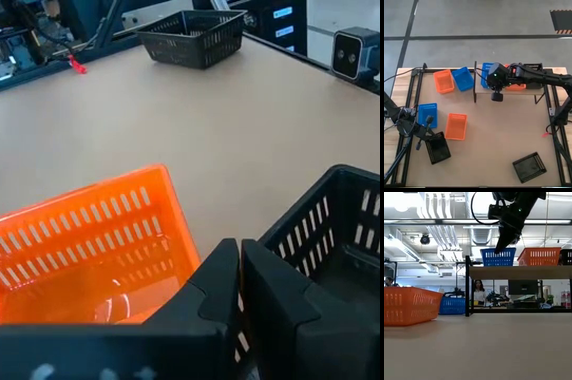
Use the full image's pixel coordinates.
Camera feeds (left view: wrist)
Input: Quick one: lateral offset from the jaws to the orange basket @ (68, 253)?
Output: 10.9 centimeters left.
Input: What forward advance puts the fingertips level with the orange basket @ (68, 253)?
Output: About 11.4 centimeters.
